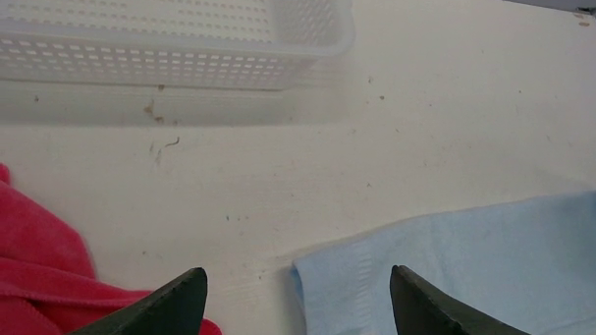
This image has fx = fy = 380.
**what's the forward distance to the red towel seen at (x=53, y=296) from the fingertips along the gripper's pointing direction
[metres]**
Roughly 0.049 m

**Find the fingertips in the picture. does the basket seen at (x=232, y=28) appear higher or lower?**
Higher

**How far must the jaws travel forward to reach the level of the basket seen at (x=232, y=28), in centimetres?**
Roughly 36.1 cm

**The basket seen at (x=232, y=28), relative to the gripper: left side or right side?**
Left

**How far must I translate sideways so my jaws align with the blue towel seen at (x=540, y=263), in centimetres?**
28.0 cm right

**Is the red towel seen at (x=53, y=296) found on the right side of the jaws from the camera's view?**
No

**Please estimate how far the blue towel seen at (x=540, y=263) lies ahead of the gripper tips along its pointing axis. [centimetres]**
Roughly 17.8 cm

